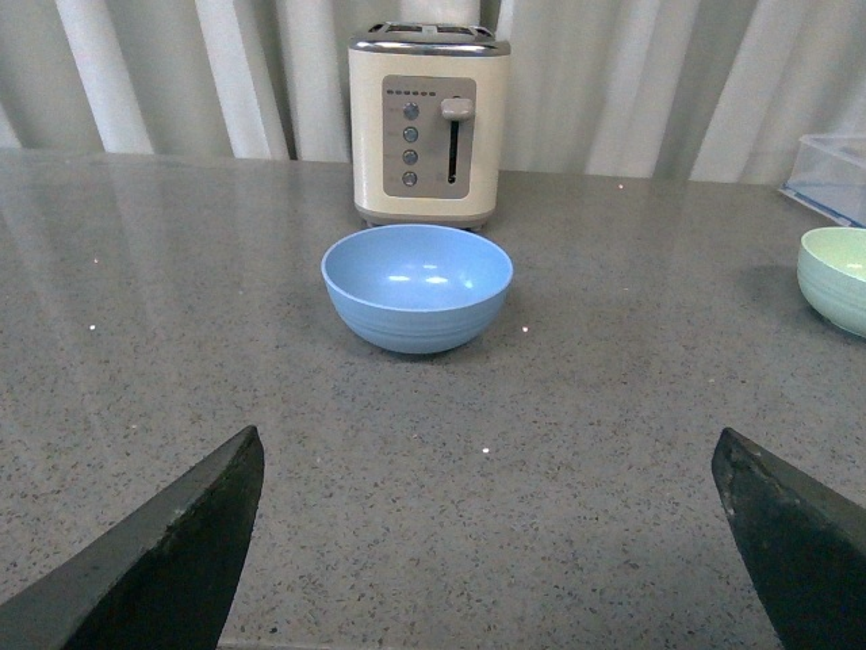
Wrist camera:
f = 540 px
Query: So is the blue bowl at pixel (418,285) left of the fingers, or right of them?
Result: Left for the blue bowl at pixel (418,285).
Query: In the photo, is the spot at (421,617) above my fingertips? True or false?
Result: False.
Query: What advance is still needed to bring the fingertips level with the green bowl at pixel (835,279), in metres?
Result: 0.288 metres more.
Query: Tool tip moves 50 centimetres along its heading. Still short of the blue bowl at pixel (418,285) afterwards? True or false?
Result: False.
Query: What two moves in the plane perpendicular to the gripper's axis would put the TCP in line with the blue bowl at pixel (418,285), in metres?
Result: You'd move 0.019 metres left and 0.116 metres down.
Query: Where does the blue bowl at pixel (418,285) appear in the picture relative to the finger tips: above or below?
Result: The blue bowl at pixel (418,285) appears above the finger tips in the picture.
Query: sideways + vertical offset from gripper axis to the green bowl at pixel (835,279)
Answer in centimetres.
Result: It's 29.3 centimetres right and 9.6 centimetres down.
